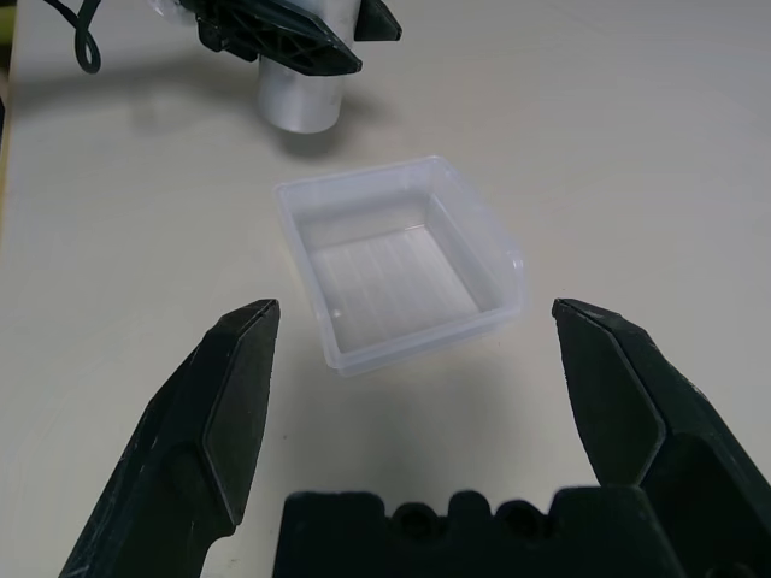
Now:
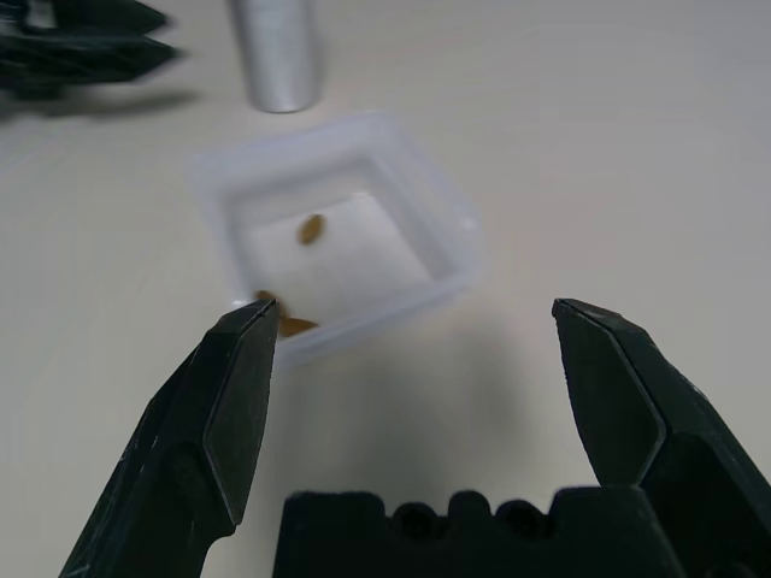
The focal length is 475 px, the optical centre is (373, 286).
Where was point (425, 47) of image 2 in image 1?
[483, 90]
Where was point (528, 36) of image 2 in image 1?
[581, 85]
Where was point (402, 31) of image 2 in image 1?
[462, 73]
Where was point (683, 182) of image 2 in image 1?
[723, 238]
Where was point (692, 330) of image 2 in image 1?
[720, 380]
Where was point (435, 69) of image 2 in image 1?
[491, 112]
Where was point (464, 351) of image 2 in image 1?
[505, 378]
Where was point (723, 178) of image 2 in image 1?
[762, 238]
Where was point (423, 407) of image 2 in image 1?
[465, 426]
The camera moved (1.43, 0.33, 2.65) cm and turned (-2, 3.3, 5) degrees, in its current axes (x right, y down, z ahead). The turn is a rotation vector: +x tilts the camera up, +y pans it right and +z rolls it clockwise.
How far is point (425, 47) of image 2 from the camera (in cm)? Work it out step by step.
Same point in image 1: (483, 90)
Lens distortion: small
Without the rotation = (483, 90) rotated by (2, -3.3, -5) degrees = (438, 65)
Shift in y = 65 - 47 = 18 px
Pixels from centre = 65 - 286 = -221 px
Depth = (focal length * move down - pixels from centre * move ahead) / shift = (475 * 0.33 - (-221) * 2.65) / 18 = (156.75 - (-585.65)) / 18 = 742.4 / 18 = 41.2 cm
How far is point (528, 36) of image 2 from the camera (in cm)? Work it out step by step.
Same point in image 1: (581, 85)
Lens distortion: small
Without the rotation = (581, 85) rotated by (2, -3.3, -5) degrees = (534, 54)
Shift in y = 54 - 36 = 18 px
Pixels from centre = 54 - 286 = -232 px
Depth = (focal length * move down - pixels from centre * move ahead) / shift = (475 * 0.33 - (-232) * 2.65) / 18 = (156.75 - (-614.8)) / 18 = 771.55 / 18 = 42.9 cm
